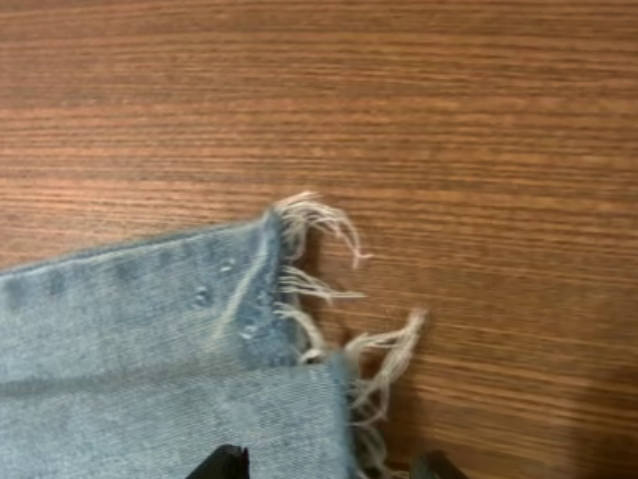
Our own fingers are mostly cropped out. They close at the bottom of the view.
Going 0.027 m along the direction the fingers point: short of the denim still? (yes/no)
Yes.

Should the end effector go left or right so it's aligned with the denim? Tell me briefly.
Left, judging by the image.

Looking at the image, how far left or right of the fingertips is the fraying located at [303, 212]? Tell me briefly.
From here, 0.007 m left.

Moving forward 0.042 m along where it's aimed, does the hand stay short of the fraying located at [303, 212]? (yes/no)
Yes.

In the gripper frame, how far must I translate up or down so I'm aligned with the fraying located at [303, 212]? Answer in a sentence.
I'd say 0.028 m up.

